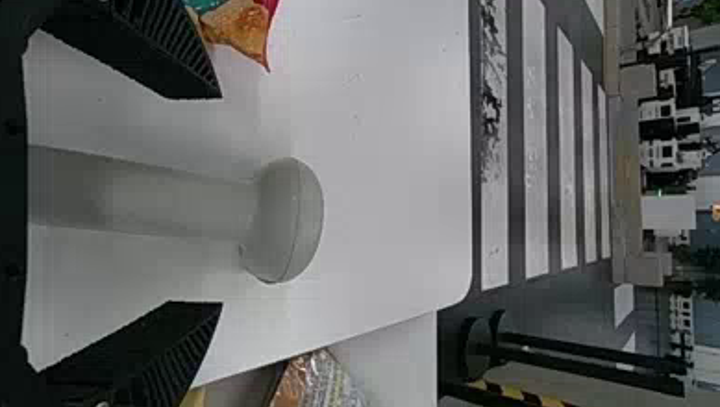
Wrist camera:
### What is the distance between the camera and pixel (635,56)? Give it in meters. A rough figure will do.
I'd say 5.78 meters.

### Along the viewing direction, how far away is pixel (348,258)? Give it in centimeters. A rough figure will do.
It's roughly 33 centimeters from the lens.

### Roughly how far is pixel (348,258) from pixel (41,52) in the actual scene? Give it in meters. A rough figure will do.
Roughly 0.23 meters in a straight line.

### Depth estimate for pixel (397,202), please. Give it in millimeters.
Around 379 millimeters.

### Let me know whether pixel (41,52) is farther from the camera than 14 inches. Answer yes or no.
No

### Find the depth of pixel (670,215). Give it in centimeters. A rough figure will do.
Pixel (670,215) sits about 702 centimeters away.

